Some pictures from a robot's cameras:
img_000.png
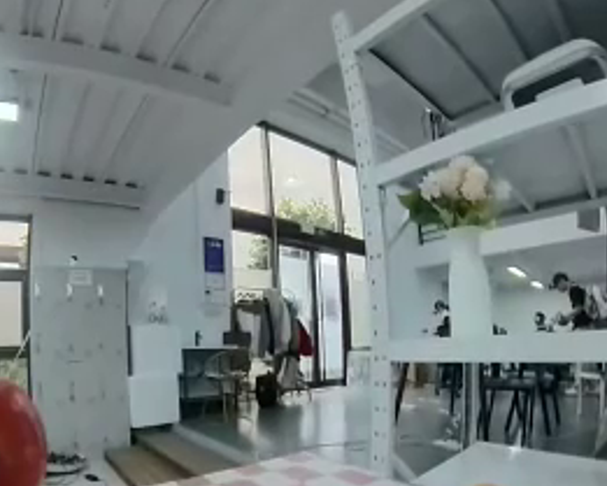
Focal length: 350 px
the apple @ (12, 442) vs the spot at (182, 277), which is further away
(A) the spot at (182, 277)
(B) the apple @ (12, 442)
A
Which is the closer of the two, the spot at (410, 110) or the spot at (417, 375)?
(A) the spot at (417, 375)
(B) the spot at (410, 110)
A
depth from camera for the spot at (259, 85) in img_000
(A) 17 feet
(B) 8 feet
B
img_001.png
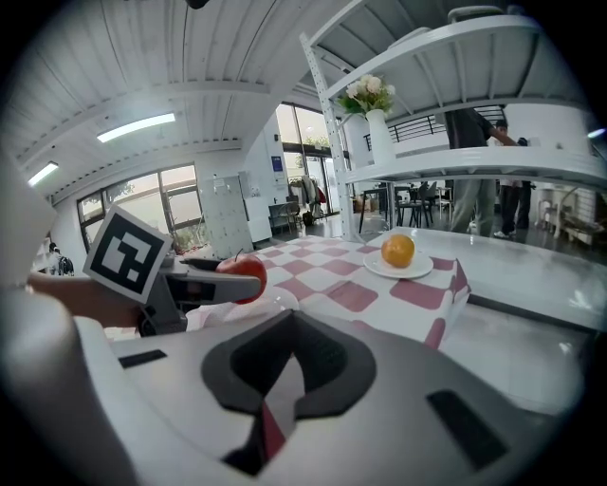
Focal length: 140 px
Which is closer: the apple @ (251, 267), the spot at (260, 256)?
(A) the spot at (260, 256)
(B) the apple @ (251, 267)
B
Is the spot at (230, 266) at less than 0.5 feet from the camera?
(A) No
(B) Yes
A
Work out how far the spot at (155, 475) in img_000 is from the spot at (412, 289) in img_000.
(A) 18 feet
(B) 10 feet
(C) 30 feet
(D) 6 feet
A
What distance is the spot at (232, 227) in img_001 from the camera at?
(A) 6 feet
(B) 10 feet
B
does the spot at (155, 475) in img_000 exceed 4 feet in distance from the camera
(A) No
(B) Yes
B
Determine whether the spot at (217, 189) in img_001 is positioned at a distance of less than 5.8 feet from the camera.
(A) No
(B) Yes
A
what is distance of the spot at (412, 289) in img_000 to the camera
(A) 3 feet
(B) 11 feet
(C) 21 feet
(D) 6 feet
C
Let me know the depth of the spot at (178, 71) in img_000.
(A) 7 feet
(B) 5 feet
A
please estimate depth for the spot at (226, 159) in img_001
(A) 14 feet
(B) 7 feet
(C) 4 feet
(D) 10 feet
D
